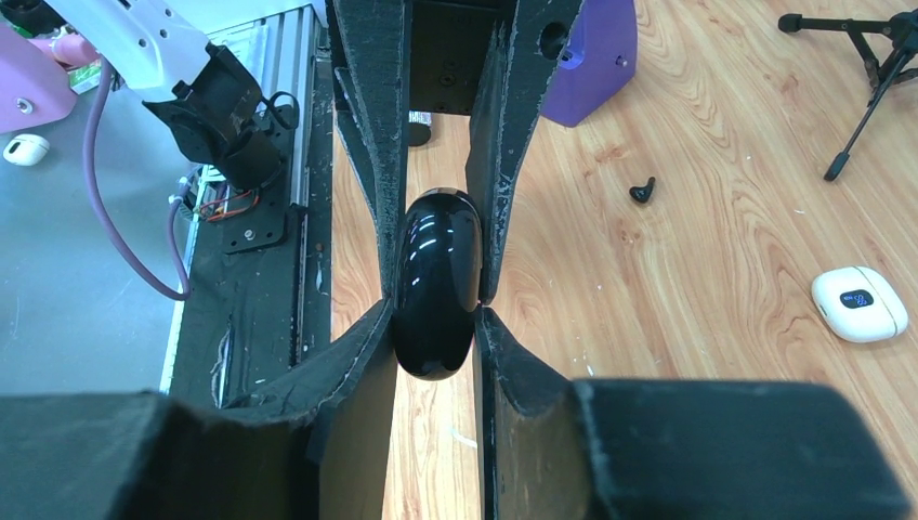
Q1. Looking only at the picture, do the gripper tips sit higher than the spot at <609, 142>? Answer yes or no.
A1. No.

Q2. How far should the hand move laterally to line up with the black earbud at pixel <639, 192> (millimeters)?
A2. Right by 168 mm.

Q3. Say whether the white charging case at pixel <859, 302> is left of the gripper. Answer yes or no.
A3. No.

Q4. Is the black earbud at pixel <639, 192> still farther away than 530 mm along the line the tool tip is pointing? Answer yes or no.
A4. No.

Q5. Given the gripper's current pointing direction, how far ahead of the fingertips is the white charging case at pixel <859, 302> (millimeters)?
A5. Approximately 97 mm.

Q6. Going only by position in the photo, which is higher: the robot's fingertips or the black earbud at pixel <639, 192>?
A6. The black earbud at pixel <639, 192>.

